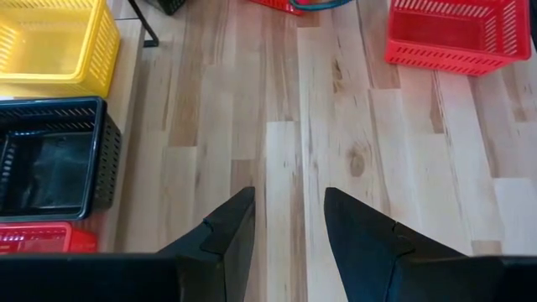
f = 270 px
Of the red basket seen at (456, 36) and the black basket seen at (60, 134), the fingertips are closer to the black basket.
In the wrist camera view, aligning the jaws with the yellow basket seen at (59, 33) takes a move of 27.6 centimetres to the left and 8.2 centimetres up.
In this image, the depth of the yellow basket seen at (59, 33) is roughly 33.7 centimetres.
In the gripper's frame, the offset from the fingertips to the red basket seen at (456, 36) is 24.5 centimetres to the right, 8.1 centimetres up and 30.9 centimetres forward.
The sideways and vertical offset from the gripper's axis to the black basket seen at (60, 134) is 24.9 centimetres to the left and 2.8 centimetres down.
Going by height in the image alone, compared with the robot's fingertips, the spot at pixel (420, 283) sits lower.
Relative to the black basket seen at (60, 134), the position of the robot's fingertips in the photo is lower.
